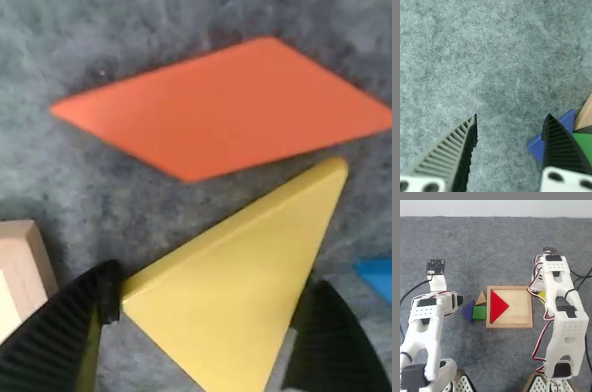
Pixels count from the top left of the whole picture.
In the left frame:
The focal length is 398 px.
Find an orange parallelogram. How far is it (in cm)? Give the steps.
Pixel: (228, 105)
Endpoints: (211, 53), (242, 168)
Size in pixels = sqrt((242 - 211)^2 + (168 - 53)^2) = 119 px
Physical size: about 2.5 cm
Distance from the camera = focal length * physical size / size in pixels = 398 * 2.5 / 119 = 8.4 cm
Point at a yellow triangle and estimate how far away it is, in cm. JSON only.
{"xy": [228, 327], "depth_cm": 11.9}
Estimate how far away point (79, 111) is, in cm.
8.6
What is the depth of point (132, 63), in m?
0.088
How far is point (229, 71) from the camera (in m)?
0.082
